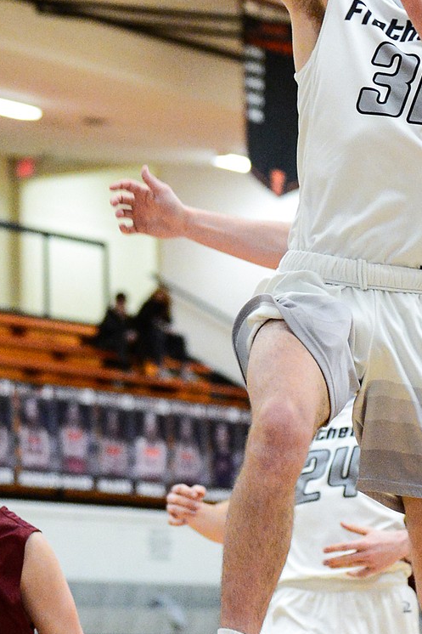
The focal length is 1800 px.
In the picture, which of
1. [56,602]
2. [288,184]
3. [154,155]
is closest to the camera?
[56,602]

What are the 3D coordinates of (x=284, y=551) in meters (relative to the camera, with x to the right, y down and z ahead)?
(0.14, 0.45, 3.47)

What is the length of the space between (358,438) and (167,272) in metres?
20.2

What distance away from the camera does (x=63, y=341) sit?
19035 millimetres

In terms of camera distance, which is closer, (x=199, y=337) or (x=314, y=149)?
(x=314, y=149)

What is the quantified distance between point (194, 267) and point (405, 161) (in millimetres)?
19854

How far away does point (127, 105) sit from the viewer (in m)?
19.4

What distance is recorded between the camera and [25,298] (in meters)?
23.4

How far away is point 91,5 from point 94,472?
460 cm

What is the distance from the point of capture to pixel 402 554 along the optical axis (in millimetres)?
5013

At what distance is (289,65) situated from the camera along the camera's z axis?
15.7m

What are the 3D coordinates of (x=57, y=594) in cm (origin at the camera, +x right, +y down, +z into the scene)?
(-38, 69, 454)

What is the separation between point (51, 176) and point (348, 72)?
2006cm

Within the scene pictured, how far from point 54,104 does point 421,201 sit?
16015mm

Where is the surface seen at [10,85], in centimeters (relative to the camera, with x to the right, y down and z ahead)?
(-207, -239, 1869)

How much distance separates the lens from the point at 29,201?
2369 cm

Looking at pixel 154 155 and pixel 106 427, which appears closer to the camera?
pixel 106 427

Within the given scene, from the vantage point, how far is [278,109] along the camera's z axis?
50.4 feet

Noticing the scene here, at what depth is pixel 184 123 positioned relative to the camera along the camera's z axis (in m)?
20.1

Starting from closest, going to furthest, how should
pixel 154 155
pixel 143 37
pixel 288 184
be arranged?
pixel 288 184 → pixel 143 37 → pixel 154 155

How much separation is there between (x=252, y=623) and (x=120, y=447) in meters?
13.0

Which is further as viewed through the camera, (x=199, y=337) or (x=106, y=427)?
(x=199, y=337)

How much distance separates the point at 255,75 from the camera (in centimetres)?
1540
